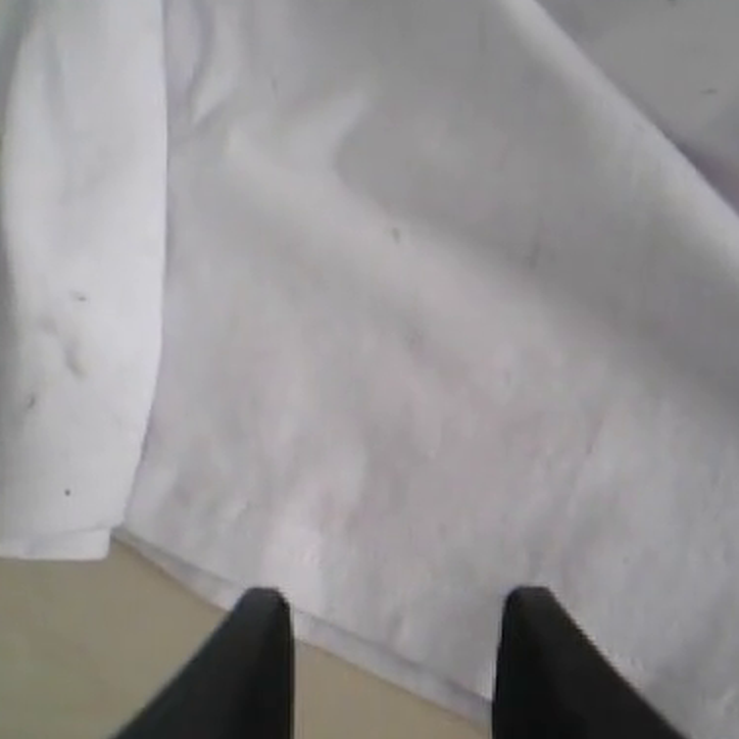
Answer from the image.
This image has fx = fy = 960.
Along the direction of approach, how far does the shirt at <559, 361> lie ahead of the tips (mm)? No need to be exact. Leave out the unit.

107

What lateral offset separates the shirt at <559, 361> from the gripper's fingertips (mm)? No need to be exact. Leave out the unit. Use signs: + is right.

38

